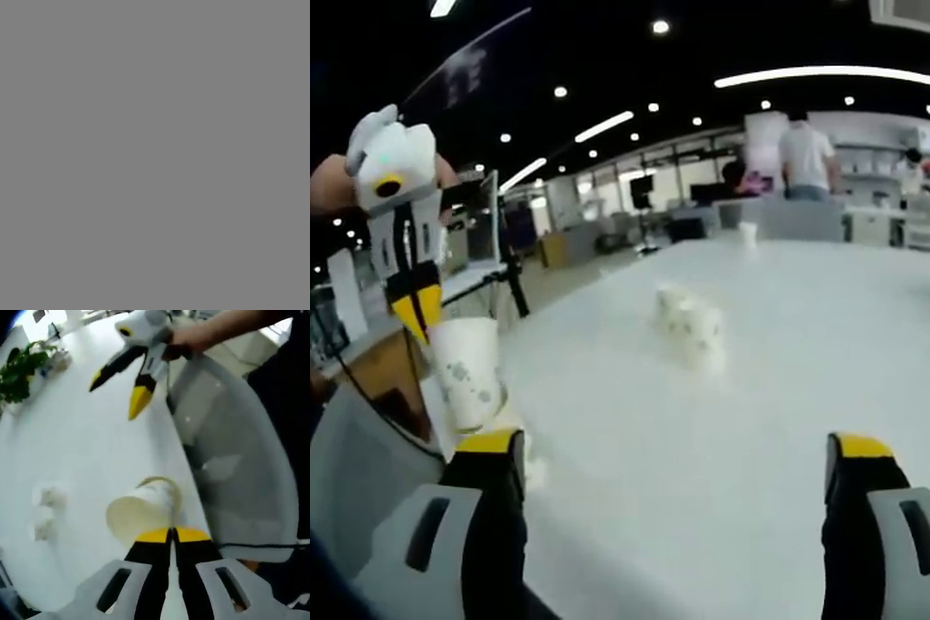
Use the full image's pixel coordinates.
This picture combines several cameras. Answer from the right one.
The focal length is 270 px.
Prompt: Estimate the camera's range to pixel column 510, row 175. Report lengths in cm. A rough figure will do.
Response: 543 centimeters

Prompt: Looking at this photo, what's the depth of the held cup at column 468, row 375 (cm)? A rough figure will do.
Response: 19 centimeters

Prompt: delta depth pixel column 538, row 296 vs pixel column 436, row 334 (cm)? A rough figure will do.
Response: 388 centimeters

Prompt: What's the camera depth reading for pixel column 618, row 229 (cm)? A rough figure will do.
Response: 530 centimeters

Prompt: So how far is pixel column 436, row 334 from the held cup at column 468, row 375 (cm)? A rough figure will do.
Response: 4 centimeters

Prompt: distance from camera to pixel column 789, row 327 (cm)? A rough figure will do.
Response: 37 centimeters

